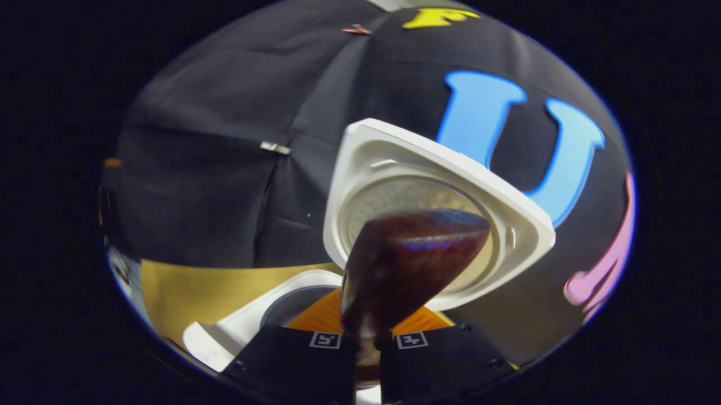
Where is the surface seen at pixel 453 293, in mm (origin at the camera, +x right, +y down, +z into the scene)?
(115, 123, 184)

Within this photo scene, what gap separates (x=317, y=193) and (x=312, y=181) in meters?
0.041

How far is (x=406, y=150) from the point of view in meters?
0.139

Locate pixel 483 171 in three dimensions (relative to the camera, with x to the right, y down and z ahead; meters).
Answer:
(0.097, -0.033, 0.119)

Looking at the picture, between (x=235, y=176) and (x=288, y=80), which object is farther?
(x=235, y=176)

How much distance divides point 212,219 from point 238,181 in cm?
32.4

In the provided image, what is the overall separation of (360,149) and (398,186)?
53 mm

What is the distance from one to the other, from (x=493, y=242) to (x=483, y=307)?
1.002 feet

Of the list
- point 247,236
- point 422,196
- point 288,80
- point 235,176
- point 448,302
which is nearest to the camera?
point 422,196

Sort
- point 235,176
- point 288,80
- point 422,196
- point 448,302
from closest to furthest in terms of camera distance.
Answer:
point 422,196, point 448,302, point 288,80, point 235,176

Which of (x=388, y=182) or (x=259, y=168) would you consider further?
(x=259, y=168)

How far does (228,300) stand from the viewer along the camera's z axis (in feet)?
0.749

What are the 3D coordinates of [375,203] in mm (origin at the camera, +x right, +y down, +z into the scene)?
(15, -5, 192)

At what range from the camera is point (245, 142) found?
1.277 feet

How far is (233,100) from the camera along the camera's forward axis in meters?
0.317

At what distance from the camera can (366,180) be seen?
178mm

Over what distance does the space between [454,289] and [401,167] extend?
6.91 inches

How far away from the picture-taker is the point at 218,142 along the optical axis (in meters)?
0.422

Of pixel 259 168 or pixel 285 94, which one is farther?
pixel 259 168

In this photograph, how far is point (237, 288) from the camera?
26.0cm

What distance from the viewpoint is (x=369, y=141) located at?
0.487ft

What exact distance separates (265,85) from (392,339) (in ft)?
1.781

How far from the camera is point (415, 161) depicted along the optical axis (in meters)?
0.143
